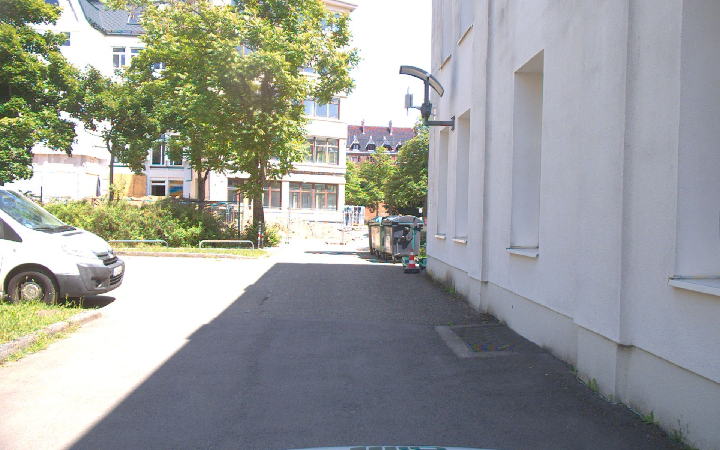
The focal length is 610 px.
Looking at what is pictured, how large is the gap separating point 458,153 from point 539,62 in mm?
4352

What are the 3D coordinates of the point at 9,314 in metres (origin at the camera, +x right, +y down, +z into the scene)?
(-4.37, 1.09, 7.44)

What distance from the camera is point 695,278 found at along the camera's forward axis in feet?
13.8

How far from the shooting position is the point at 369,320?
332 inches

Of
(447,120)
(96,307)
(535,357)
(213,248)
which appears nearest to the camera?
(535,357)

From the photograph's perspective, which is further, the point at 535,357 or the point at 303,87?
the point at 303,87

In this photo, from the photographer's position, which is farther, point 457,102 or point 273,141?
point 273,141

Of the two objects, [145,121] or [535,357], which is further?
[145,121]

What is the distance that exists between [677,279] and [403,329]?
4232 millimetres

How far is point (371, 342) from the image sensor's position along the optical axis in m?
7.10

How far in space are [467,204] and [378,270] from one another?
4.74m

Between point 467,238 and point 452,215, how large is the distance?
2.43 ft

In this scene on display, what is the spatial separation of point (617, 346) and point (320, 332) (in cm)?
381

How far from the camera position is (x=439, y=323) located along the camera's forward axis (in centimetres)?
839

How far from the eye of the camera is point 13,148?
2271 cm

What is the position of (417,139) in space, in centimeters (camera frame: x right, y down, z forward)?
(560, -851, 6612)

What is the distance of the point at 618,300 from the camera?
486 centimetres

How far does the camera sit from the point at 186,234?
24834 mm

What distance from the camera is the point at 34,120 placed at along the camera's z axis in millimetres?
23592

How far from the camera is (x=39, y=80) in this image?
23779 millimetres

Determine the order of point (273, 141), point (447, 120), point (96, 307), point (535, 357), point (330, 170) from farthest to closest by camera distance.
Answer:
point (330, 170), point (273, 141), point (447, 120), point (96, 307), point (535, 357)

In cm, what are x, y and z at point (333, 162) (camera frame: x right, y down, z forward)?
(-321, -556, 6040)

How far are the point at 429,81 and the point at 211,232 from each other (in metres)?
15.4
